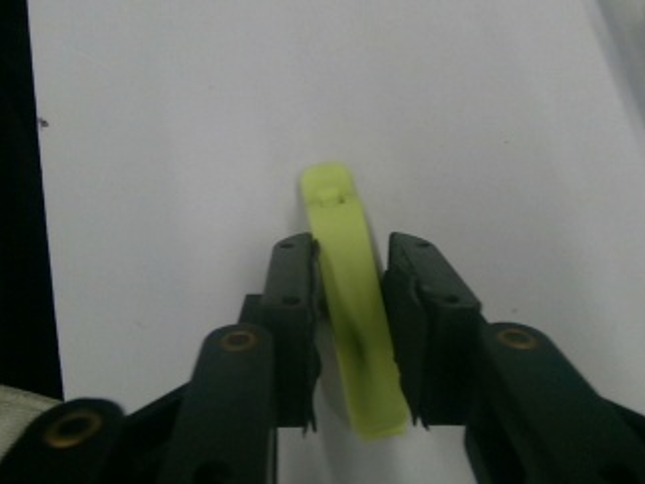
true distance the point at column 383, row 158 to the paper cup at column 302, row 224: no paper cup visible
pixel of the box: not in frame
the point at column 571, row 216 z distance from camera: 11.7cm
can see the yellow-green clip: Y
